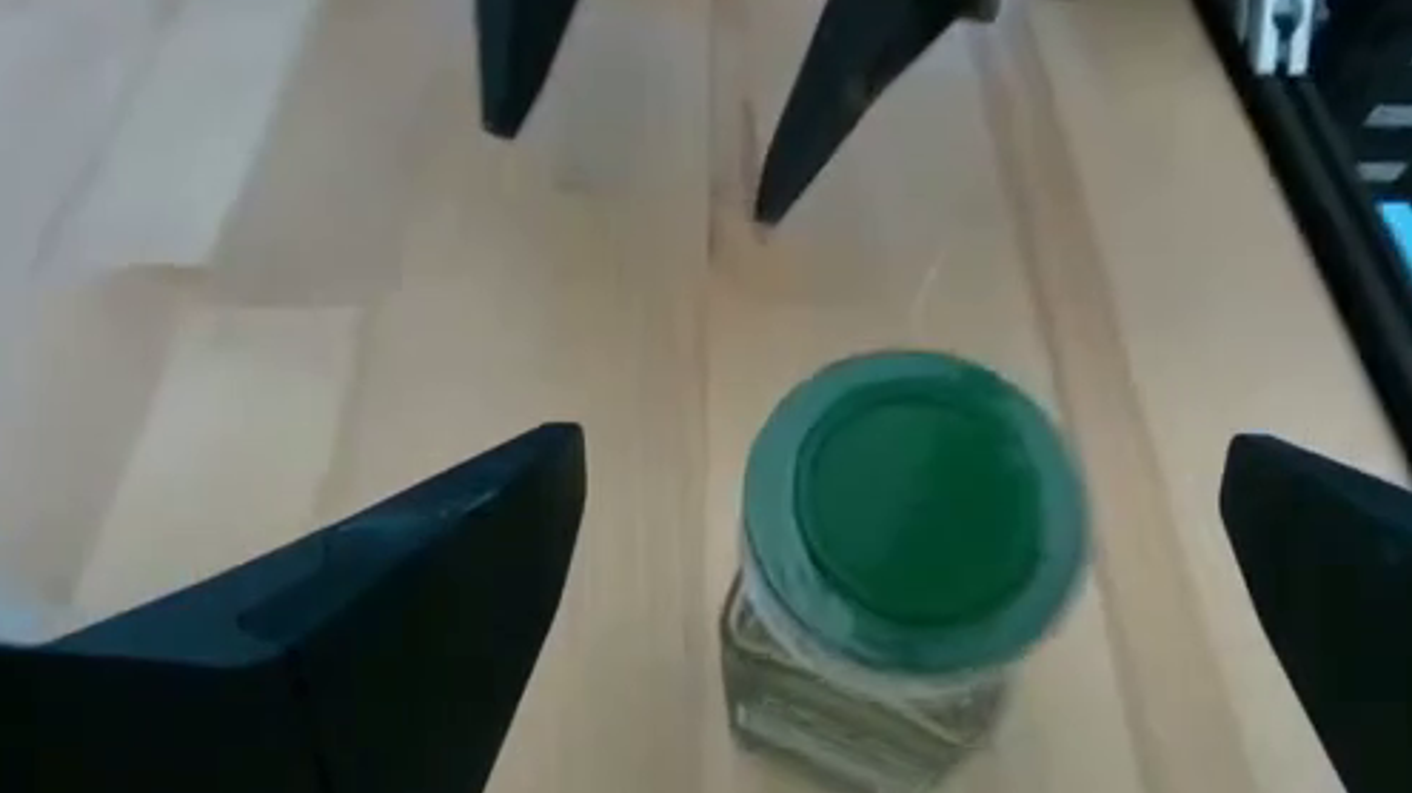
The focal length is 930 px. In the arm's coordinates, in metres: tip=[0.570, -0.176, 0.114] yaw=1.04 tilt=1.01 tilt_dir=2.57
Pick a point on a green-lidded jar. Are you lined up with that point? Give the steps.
Green-lidded jar: pixel (905, 586)
Going straight down, the gripper lands at: (894, 520)
Gap right in the picture ~ 0.001 m
Gap up in the picture ~ -0.008 m
Picture right, in the arm's axes = (cos(yaw), sin(yaw)) = (cos(1.04), sin(1.04)) = (0.506, 0.862)
Picture up, in the arm's axes = (-sin(yaw), cos(yaw)) = (-0.862, 0.506)
Move = gap right * picture right + gap up * picture up = 0.001 * (0.506, 0.862) + (-0.008) * (-0.862, 0.506) = (0.007, -0.003) m
Target = tip + move = (0.570, -0.176) + (0.007, -0.003) = (0.577, -0.179) m
Length of the move = sqrt(0.007**2 + (-0.003)**2) = 0.008 m
Lined up (within 0.02 m)? 0.008 < 0.02, so yes
